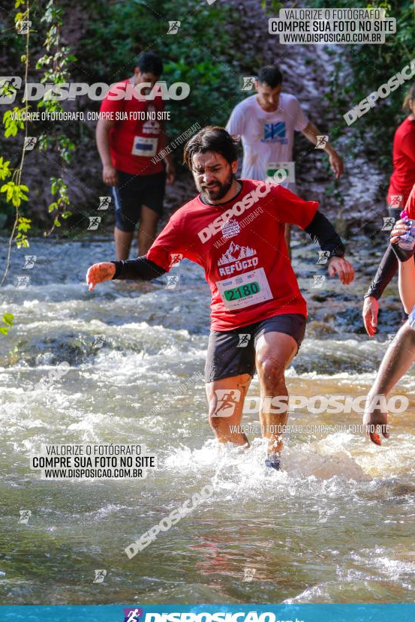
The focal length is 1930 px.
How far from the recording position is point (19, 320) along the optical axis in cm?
1822

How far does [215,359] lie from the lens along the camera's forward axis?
1076 cm

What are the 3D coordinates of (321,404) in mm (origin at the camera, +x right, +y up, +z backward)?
(820, -669, -13868)

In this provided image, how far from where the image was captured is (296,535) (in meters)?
8.58

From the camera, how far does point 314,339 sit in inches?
709

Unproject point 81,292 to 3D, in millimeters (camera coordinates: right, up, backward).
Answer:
(-1388, 198, -21252)

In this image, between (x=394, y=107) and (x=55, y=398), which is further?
(x=394, y=107)

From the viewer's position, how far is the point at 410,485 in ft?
32.6

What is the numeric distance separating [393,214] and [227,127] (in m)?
2.62

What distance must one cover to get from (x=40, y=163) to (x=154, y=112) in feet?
33.7

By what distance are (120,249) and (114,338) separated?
3.92m

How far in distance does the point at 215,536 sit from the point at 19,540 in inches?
34.3

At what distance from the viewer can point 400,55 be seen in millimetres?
26376

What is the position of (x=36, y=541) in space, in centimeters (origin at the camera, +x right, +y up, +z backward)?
(-74, -100, -837)

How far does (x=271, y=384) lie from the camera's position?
1017cm

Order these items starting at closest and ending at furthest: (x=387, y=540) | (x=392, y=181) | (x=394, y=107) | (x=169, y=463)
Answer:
(x=387, y=540) < (x=169, y=463) < (x=392, y=181) < (x=394, y=107)

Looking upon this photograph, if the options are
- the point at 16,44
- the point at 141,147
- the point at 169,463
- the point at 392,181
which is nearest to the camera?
the point at 169,463

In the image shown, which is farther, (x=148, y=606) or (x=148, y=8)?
(x=148, y=8)

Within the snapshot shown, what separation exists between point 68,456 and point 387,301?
31.5 ft

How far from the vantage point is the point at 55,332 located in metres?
17.2

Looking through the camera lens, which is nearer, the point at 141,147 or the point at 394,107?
the point at 141,147

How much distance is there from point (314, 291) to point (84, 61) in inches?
493

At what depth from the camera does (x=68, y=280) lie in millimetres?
23111
